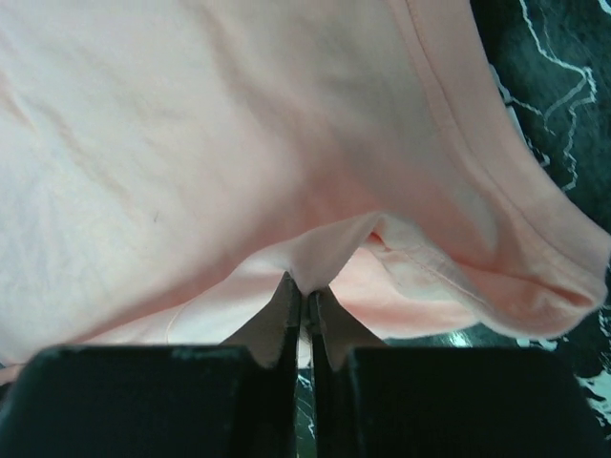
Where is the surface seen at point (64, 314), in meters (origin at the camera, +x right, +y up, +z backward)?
(-0.248, -0.082, -0.374)

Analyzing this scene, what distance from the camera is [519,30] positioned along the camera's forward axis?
14.0cm

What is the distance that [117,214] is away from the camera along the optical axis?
266 millimetres

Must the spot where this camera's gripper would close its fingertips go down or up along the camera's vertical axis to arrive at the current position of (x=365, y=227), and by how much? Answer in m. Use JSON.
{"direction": "up", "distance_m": 0.022}

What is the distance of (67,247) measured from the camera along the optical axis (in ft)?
1.02

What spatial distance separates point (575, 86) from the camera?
0.14 m

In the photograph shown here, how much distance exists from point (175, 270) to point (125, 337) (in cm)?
11.5

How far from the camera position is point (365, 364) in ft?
0.11

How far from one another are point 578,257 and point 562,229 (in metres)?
0.01

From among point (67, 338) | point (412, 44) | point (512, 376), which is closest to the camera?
point (512, 376)

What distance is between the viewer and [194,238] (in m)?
0.26

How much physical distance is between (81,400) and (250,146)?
0.600ft

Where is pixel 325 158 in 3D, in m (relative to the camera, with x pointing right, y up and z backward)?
(0.008, 0.038, -0.193)

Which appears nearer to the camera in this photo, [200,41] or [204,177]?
[200,41]

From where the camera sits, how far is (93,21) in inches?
7.53

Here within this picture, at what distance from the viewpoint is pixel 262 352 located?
0.07 m

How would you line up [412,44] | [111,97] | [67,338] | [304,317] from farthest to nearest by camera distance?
[67,338]
[111,97]
[412,44]
[304,317]

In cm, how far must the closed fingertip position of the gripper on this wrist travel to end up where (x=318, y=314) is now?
5.0

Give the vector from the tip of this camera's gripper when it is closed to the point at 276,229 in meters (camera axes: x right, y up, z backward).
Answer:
(-0.018, 0.022, -0.080)

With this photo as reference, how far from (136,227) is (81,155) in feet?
0.20

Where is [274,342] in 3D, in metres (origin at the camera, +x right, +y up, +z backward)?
(-0.008, -0.024, -0.081)

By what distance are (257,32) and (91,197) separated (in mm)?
177

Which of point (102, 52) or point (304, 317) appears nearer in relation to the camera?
point (304, 317)

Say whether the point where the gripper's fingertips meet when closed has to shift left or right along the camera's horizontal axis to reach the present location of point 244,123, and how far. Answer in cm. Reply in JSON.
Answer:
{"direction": "left", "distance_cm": 3.2}

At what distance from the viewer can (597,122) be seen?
14.8cm

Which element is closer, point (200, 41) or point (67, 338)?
point (200, 41)
